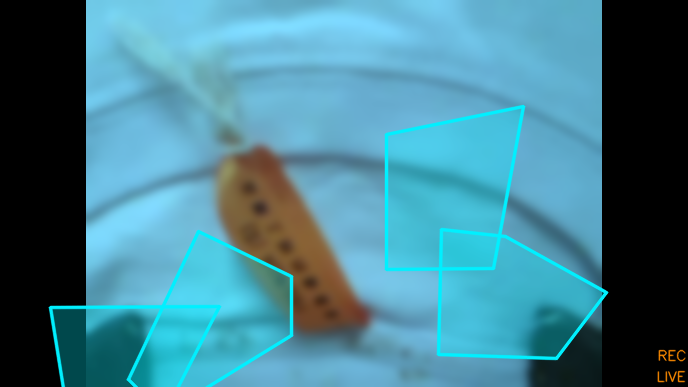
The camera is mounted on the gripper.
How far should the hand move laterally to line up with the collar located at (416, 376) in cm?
1.9 cm to the right, roughly.
